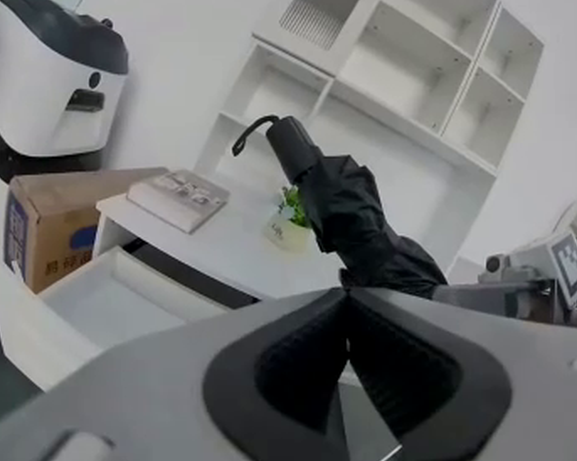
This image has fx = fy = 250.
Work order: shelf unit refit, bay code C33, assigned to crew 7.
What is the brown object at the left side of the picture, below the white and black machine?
It is a cardboard box.
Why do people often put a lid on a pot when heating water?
A lid keeps heat in, so the water boils sooner.
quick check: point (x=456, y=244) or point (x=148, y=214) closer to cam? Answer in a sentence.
In the comparison between point (x=456, y=244) and point (x=148, y=214), the closer to the camera is point (x=148, y=214).
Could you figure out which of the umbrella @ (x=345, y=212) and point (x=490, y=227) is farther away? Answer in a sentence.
Looking at the umbrella @ (x=345, y=212) and point (x=490, y=227), the one further back is point (x=490, y=227).
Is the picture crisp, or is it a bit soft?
The picture is a bit soft, with fine details looking blurry.
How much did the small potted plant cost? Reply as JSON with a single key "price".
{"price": "can't tell from the photo"}
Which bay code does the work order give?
The work order gives bay code C33.
